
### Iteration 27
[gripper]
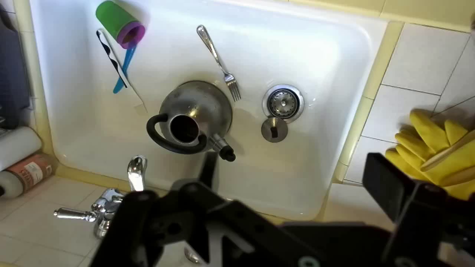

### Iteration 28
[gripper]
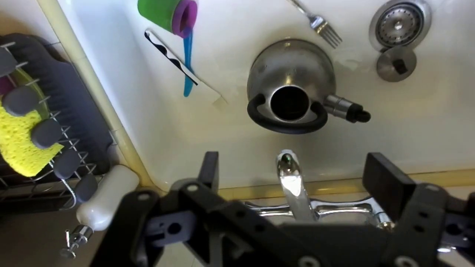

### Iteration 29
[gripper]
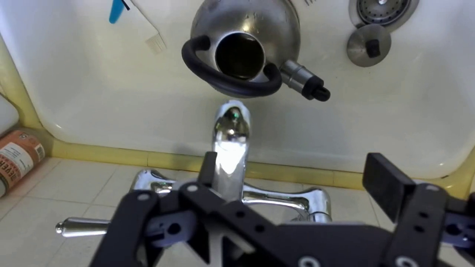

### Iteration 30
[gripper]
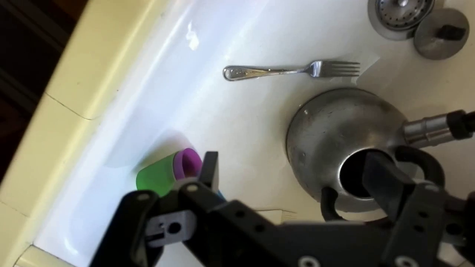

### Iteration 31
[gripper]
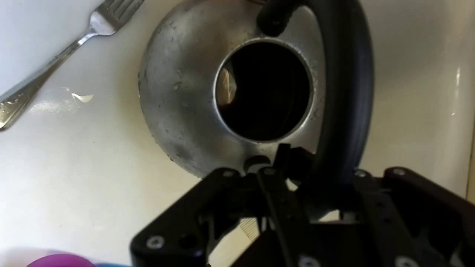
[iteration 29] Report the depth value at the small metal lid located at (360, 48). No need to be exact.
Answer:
0.48 m
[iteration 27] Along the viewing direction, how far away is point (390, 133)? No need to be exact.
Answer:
0.62 m
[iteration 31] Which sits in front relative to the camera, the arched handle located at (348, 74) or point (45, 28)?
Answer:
The arched handle located at (348, 74)
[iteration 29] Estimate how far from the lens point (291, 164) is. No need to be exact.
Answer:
0.48 m
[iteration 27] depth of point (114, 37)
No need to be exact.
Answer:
0.67 m
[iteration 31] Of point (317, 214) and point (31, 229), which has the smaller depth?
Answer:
Point (317, 214)
